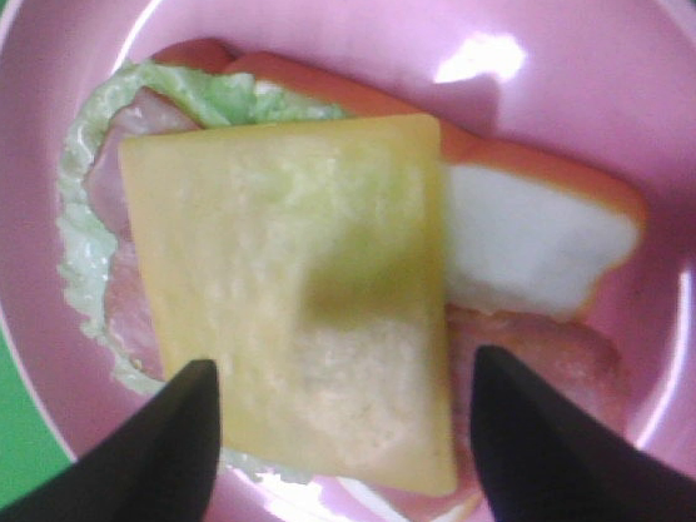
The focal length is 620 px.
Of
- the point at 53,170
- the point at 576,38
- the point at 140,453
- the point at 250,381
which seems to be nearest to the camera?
the point at 140,453

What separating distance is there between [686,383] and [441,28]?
95 mm

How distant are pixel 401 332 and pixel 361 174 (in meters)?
0.035

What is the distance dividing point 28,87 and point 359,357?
118 mm

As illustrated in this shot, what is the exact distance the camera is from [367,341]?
0.139 m

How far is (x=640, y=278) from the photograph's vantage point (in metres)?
0.140

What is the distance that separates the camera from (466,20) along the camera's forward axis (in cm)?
13.9

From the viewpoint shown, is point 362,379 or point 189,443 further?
point 362,379

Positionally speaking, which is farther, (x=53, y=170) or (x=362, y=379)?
(x=53, y=170)

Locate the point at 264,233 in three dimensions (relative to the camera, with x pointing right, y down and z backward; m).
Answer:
(-0.019, -0.006, -0.139)

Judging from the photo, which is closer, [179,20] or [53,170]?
[179,20]

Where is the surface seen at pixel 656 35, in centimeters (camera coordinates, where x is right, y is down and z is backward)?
(5.3, -3.9, -10.9)

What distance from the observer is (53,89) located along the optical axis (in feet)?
0.570

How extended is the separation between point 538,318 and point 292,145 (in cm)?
6.3

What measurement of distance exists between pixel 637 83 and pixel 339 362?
8.5 centimetres

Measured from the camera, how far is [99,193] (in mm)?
165

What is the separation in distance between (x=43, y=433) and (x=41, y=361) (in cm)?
9.1

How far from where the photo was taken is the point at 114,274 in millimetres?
173

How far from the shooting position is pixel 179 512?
3.69 inches

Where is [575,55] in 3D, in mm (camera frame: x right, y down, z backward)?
(47, -43, -131)

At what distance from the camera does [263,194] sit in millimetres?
137

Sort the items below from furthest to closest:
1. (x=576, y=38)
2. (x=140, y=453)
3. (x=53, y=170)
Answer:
1. (x=53, y=170)
2. (x=576, y=38)
3. (x=140, y=453)

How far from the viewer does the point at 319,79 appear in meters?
0.146
